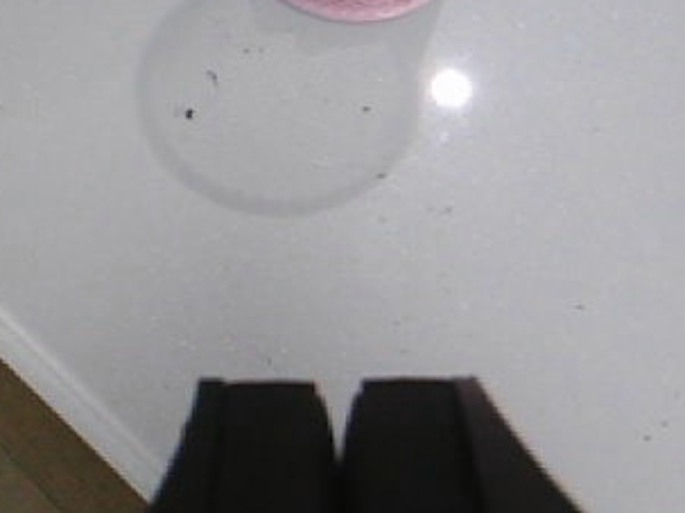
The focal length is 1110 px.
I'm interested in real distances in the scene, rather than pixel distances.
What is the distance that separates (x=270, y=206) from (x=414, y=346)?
62mm

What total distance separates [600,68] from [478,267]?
88 millimetres

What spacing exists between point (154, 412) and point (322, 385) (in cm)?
4.8

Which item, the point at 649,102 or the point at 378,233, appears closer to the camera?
the point at 378,233

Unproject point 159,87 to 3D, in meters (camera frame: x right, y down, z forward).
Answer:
(-0.060, -0.055, 0.359)

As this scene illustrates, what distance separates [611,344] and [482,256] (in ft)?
0.151

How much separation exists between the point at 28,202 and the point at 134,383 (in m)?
0.067

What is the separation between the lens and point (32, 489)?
1.068 meters

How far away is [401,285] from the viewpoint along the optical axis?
1.116 feet

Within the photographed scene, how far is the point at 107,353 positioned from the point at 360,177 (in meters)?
0.096

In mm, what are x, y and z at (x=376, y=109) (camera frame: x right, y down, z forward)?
(11, -48, 364)

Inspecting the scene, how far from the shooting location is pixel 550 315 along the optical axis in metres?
0.341

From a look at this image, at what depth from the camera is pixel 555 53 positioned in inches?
14.93

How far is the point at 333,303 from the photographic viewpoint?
0.336 meters

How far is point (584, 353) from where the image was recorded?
1.108 ft

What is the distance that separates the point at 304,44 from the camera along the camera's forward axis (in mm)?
371

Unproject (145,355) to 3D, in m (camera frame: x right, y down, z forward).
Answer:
(-0.057, 0.029, 0.324)

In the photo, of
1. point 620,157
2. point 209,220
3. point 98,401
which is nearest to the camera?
point 98,401

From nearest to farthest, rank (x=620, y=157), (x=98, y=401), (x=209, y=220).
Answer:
(x=98, y=401) < (x=209, y=220) < (x=620, y=157)

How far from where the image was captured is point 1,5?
1.201ft

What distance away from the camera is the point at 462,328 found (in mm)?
337
